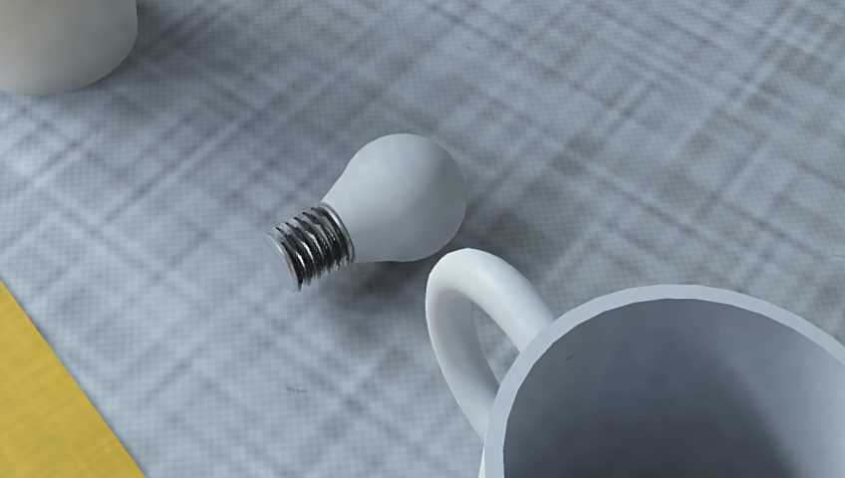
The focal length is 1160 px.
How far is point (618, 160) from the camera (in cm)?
32.5
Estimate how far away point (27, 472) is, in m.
0.26
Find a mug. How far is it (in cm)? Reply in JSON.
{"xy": [639, 380], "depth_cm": 22.7}
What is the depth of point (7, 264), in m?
0.30
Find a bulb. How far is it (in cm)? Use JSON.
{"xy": [374, 212], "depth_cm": 27.9}
